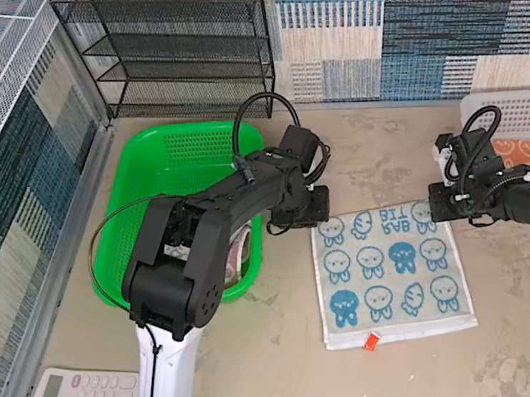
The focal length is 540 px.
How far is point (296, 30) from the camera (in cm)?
112.0
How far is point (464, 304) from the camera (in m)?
0.926
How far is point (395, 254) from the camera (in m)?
0.984
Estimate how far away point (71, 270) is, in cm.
98.9
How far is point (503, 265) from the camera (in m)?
0.975
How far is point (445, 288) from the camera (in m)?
0.938
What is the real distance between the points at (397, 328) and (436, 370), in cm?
8.8
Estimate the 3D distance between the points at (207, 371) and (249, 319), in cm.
11.1
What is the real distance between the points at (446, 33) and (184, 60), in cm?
55.9
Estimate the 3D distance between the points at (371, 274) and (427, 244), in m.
0.119
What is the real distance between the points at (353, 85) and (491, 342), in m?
0.621
